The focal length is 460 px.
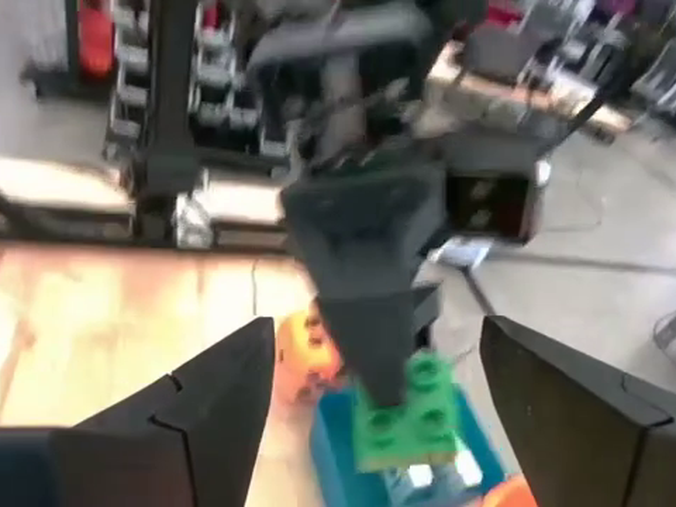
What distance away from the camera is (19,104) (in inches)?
87.99

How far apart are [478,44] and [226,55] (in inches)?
51.75

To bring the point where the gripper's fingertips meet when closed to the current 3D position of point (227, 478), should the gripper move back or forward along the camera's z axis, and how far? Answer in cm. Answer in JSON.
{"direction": "back", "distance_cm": 3.6}

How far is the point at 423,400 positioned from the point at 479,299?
219.4 cm

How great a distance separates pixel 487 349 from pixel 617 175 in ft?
16.59

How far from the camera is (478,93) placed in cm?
239.9

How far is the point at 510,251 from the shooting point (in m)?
2.67

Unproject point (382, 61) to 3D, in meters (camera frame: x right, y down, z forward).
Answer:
(0.015, -0.066, 0.156)

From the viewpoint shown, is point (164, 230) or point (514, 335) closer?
point (514, 335)

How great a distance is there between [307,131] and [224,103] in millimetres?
2146

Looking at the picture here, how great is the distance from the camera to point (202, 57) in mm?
2006

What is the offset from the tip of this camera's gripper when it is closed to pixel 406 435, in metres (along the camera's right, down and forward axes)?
(0.012, 0.037, 0.031)

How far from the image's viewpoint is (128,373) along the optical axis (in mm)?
492

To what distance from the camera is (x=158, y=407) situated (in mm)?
62

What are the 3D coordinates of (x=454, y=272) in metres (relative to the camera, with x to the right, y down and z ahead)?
(0.593, 0.098, 2.328)

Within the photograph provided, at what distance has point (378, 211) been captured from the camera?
0.17m

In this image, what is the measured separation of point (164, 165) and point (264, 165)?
1.78m

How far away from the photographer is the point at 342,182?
0.16 meters

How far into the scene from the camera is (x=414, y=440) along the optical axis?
13.9 centimetres

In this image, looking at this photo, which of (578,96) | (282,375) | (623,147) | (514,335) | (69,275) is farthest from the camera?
(623,147)

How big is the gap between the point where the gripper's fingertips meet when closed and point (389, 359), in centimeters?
3.7

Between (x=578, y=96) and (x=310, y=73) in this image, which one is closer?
(x=310, y=73)

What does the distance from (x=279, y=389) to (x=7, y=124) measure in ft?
7.52

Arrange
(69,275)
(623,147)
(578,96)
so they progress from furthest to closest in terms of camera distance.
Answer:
(623,147) > (578,96) > (69,275)

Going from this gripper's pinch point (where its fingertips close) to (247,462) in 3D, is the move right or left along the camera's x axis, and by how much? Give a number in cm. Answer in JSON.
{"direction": "left", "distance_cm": 2.6}

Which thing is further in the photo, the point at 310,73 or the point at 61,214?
the point at 61,214

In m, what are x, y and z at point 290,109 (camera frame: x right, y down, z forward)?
(-0.018, -0.054, 0.169)
